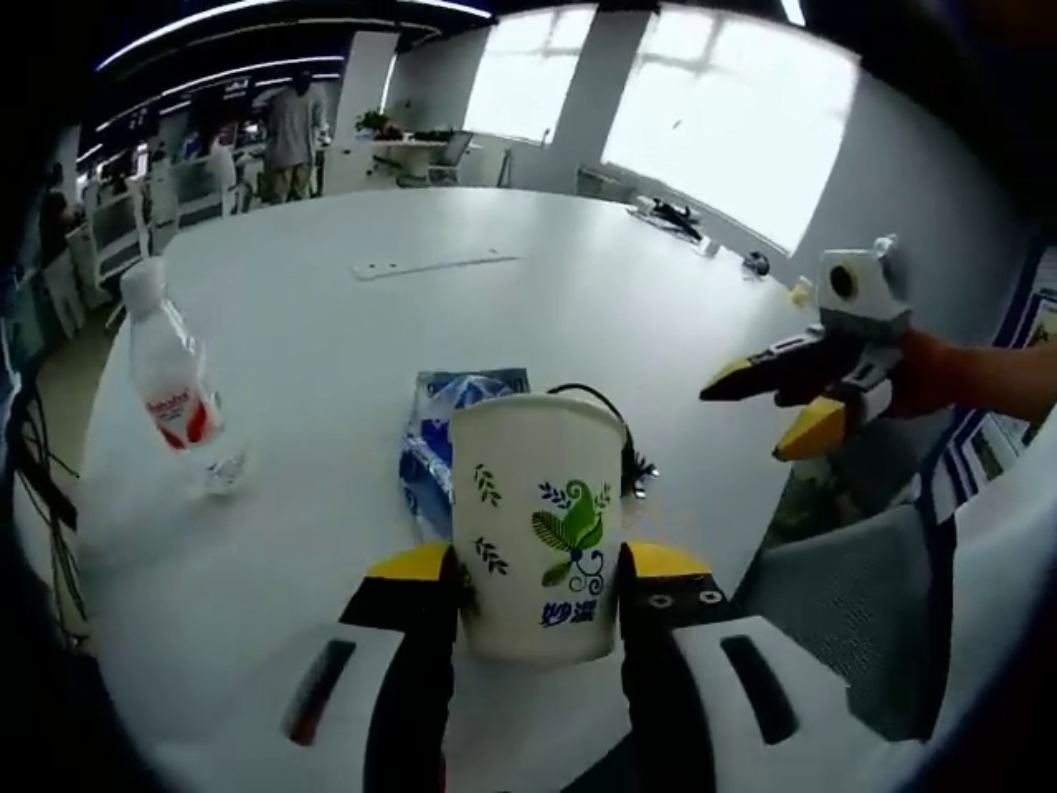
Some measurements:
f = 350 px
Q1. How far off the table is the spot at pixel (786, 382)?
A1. 5.4 inches

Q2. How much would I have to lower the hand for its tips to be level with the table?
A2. 4.4 inches

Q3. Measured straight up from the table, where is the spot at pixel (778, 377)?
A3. 5.3 inches

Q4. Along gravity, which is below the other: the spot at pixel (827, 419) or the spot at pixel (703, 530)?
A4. the spot at pixel (703, 530)

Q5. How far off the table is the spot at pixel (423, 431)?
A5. 1.2 inches

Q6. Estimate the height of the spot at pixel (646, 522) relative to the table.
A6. 0.0 inches

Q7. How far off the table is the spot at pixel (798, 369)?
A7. 5.9 inches

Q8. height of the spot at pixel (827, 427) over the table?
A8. 6.2 inches

